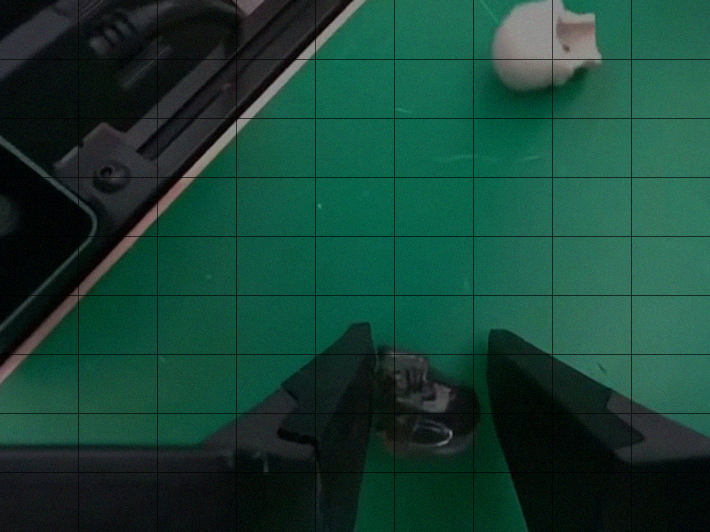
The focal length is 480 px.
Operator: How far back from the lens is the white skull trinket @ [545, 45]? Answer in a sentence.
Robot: In camera coordinates, the white skull trinket @ [545, 45] has a depth of 11.4 centimetres.
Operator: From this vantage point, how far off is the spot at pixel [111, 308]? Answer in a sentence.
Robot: Looking through the camera, the spot at pixel [111, 308] is about 11.4 centimetres away.
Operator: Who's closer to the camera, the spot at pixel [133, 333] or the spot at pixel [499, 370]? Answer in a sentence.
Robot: Of the spot at pixel [133, 333] and the spot at pixel [499, 370], the shallower in depth is the spot at pixel [499, 370].
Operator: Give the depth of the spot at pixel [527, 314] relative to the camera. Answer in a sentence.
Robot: Looking through the camera, the spot at pixel [527, 314] is about 10.9 centimetres away.
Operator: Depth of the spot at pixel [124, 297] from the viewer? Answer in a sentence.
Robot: The photo places the spot at pixel [124, 297] at a depth of 11.5 centimetres.
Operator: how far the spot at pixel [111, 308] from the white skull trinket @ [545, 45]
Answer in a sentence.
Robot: The white skull trinket @ [545, 45] lies at a distance from the spot at pixel [111, 308] of about 12.1 centimetres.
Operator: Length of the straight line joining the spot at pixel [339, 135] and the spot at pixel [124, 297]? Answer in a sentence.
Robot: The real-world distance between the spot at pixel [339, 135] and the spot at pixel [124, 297] is approximately 6.6 centimetres.
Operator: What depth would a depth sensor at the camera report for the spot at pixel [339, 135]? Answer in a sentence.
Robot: The range from the camera to the spot at pixel [339, 135] is 12.6 centimetres.
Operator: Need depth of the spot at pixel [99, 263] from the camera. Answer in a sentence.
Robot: Along the camera's viewing axis, the spot at pixel [99, 263] is 11.8 centimetres out.
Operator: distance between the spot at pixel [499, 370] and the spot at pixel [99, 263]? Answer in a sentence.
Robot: distance from the spot at pixel [499, 370] to the spot at pixel [99, 263] is roughly 9.5 centimetres
